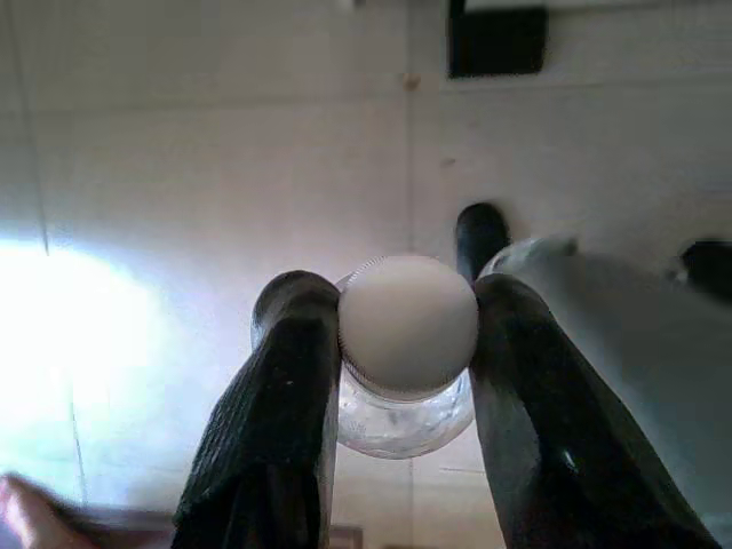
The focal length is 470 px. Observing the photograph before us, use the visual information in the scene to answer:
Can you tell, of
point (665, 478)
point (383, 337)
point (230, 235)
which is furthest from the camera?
point (230, 235)

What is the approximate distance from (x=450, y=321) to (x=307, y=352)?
1.19 inches

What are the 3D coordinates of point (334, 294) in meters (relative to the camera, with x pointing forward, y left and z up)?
(0.095, 0.007, -0.004)

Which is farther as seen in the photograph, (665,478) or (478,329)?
(478,329)

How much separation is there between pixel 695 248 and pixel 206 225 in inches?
27.25

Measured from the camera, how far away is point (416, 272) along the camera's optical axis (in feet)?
0.305

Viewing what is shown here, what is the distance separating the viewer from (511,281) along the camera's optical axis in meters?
0.094

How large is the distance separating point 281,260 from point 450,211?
255 millimetres

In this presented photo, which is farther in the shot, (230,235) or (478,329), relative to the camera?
(230,235)

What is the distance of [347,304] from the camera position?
0.298ft

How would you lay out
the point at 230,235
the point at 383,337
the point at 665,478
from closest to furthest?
the point at 665,478, the point at 383,337, the point at 230,235

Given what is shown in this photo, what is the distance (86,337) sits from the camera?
789 mm

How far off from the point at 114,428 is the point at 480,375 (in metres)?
0.910

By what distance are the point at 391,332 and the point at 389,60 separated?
2.005 ft

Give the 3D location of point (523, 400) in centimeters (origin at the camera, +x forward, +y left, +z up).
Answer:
(6.4, -2.1, -1.8)

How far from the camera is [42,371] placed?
0.821m

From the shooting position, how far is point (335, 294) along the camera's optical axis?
0.313 feet

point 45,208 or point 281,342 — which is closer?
point 281,342

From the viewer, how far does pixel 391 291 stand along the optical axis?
0.298ft

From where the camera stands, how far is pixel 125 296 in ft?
2.483

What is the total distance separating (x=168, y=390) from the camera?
784 millimetres

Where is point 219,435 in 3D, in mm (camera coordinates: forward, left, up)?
(61, 20, -21)

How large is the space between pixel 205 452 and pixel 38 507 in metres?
1.078
